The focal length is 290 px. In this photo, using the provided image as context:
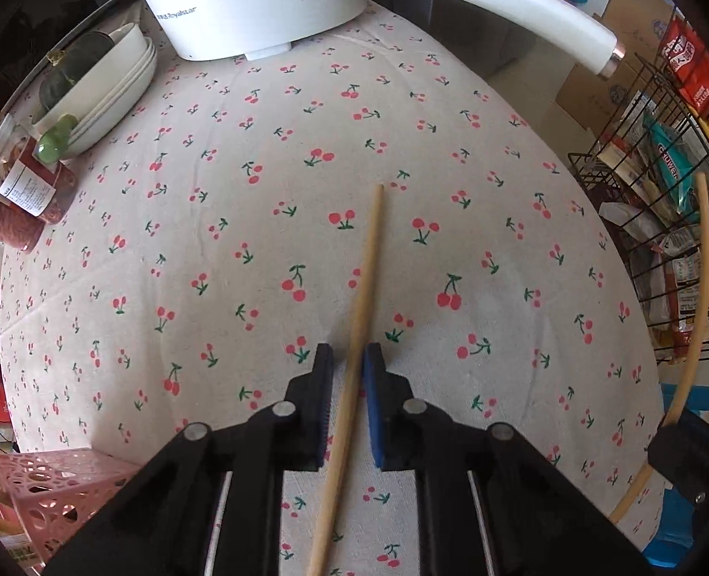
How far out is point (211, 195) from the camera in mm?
149

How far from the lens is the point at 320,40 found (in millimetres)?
186

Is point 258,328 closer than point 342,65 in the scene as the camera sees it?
Yes

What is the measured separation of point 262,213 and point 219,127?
0.288 ft

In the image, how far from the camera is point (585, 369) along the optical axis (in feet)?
0.377

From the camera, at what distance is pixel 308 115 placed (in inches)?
6.36

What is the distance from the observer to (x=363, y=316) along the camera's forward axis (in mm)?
130

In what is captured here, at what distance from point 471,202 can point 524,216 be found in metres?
0.033

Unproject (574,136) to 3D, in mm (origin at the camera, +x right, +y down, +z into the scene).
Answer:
(625, -422, 544)

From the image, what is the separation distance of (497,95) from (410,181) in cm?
12.5

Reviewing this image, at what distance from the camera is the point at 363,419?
0.388 ft

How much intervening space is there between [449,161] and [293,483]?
0.623 feet

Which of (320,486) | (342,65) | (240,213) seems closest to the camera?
(320,486)

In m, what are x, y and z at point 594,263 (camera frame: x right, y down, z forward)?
(0.146, -0.014, 0.129)

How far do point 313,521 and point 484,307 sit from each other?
5.28 inches

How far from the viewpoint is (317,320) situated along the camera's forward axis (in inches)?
5.12

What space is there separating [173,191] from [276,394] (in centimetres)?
14.0

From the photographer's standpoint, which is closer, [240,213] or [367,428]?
[367,428]

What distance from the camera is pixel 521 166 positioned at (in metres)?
0.149

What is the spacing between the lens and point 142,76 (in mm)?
156

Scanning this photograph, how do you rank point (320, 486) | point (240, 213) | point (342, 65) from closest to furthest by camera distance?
point (320, 486), point (240, 213), point (342, 65)

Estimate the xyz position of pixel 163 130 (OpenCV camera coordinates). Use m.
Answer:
(-0.153, -0.126, 0.166)

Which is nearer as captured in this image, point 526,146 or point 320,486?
point 320,486
